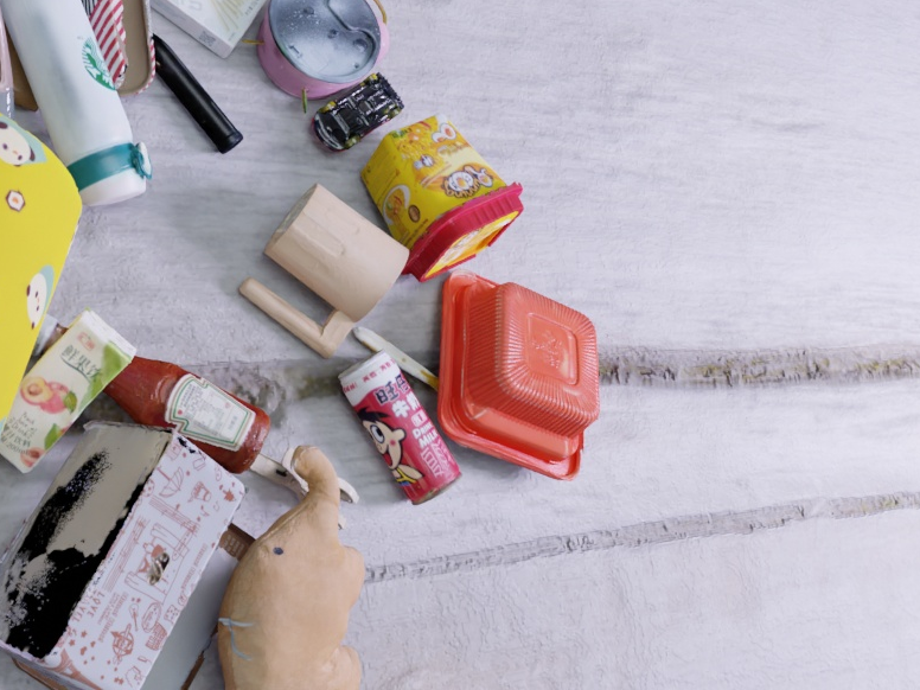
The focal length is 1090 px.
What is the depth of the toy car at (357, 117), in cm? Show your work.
Opposite edges: (317, 140), (393, 87)
Actual size ≈ 9.0 cm
Size in pixels = √((393 − 317)² + (140 − 87)²) = 93 px
Distance from the camera = focal length × actual size ÷ size in pixels = 1090 × 9.0 ÷ 93 = 105.5 cm
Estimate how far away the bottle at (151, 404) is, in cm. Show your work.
Opposite edges: (39, 334), (262, 448)
Actual size ≈ 20.2 cm
Size in pixels = √((262 − 39)² + (448 − 334)²) = 250 px
Distance from the camera = focal length × actual size ÷ size in pixels = 1090 × 20.2 ÷ 250 = 88.1 cm
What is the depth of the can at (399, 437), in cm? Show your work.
Opposite edges: (358, 363), (437, 494)
Actual size ≈ 13.7 cm
Size in pixels = √((437 − 358)² + (494 − 363)²) = 153 px
Distance from the camera = focal length × actual size ÷ size in pixels = 1090 × 13.7 ÷ 153 = 97.6 cm
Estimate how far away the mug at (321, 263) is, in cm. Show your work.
Opposite edges: (363, 216), (281, 326)
Actual size ≈ 12.3 cm
Size in pixels = √((363 − 281)² + (326 − 216)²) = 137 px
Distance from the camera = focal length × actual size ÷ size in pixels = 1090 × 12.3 ÷ 137 = 97.9 cm
